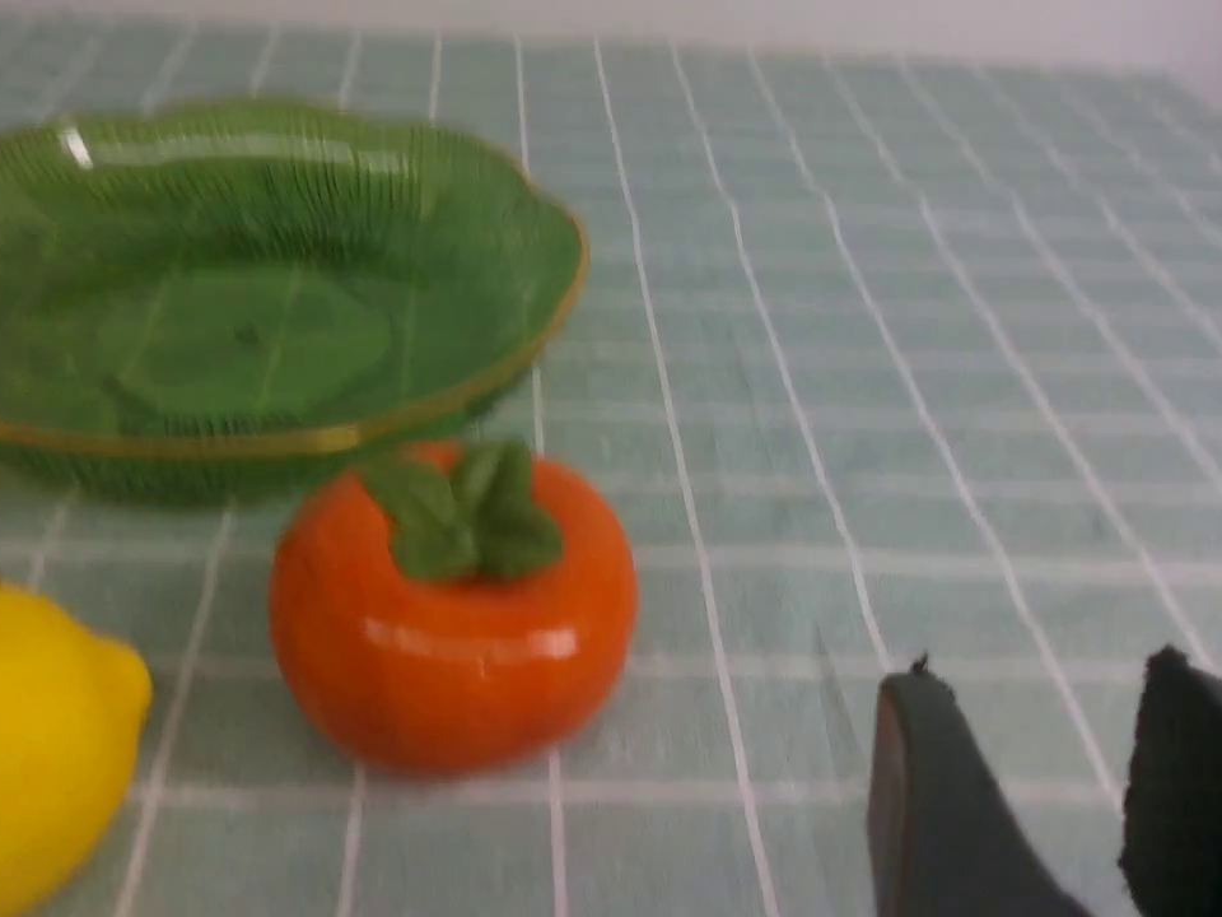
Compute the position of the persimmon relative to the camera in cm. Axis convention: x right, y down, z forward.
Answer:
-3.2, 2.3, 25.9
